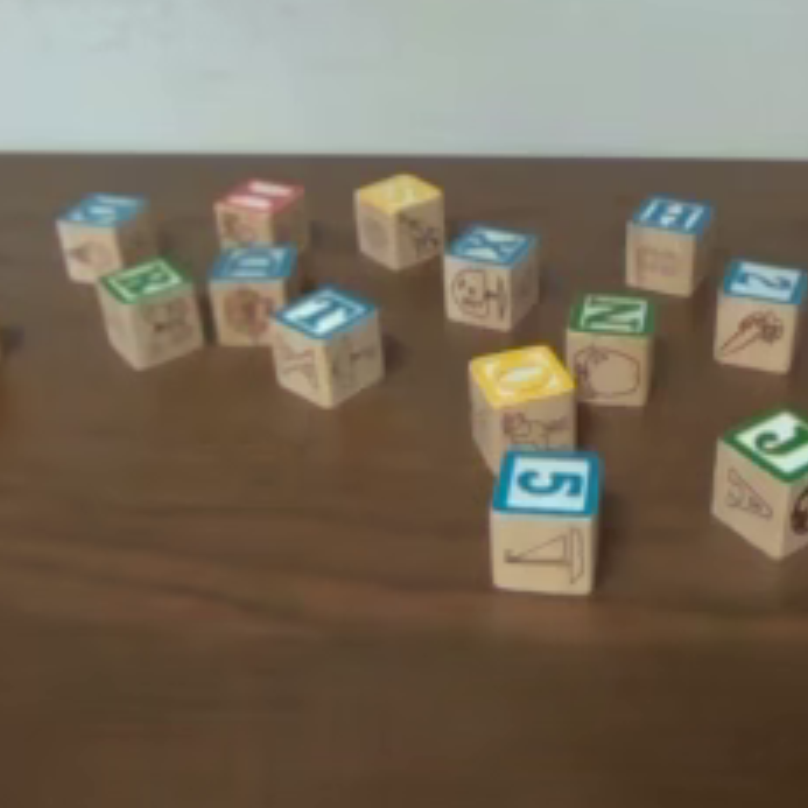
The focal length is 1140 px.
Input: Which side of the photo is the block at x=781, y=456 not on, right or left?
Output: Left.
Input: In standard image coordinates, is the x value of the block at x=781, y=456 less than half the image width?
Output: No.
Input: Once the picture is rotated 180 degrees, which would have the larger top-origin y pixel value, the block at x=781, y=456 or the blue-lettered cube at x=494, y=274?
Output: The blue-lettered cube.
